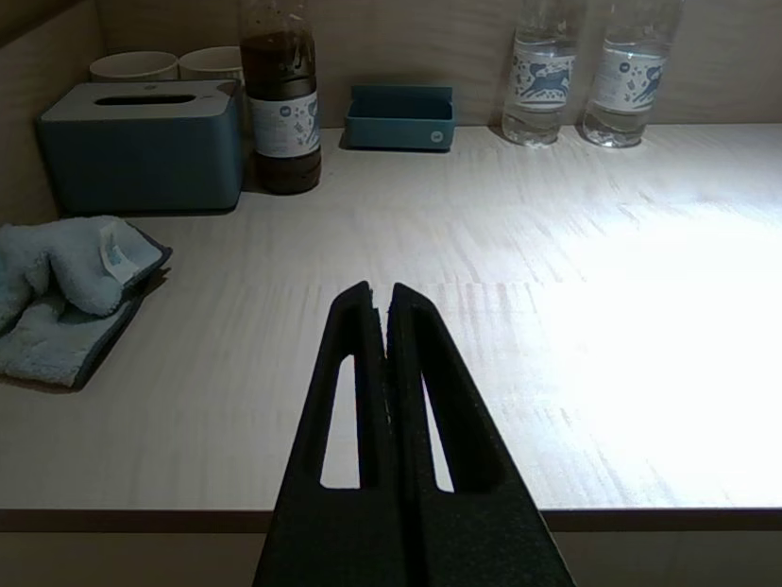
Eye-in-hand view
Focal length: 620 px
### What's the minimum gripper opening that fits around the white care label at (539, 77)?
60 millimeters.

